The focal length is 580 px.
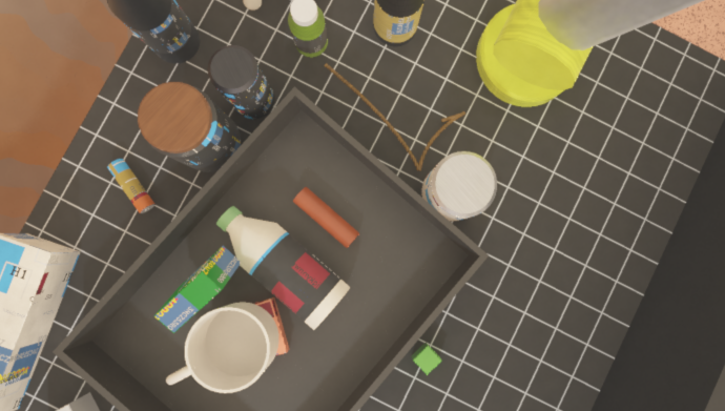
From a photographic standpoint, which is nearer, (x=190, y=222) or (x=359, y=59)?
(x=190, y=222)

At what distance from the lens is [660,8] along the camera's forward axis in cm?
46.3

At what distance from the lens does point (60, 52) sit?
1177mm

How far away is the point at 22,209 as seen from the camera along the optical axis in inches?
52.09

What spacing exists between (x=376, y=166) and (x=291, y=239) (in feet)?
0.439

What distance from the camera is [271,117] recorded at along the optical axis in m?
0.683

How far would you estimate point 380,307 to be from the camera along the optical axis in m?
0.739

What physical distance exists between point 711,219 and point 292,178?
513 mm

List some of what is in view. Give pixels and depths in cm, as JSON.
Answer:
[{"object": "bottle", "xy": [144, 6], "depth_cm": 61.0}, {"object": "box", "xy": [198, 289], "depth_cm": 63.0}]

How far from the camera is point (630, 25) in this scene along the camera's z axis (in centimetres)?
51.0

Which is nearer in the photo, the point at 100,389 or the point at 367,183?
the point at 100,389

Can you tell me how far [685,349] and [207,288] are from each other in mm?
512

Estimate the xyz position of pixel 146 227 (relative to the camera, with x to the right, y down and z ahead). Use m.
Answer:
(-0.271, 0.028, 0.748)

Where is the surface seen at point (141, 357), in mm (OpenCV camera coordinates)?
(-272, 188, 734)

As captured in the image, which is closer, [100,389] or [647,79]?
[100,389]

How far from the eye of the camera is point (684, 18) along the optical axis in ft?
5.201

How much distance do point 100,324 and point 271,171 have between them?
27.2cm

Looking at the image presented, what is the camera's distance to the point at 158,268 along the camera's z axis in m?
0.742
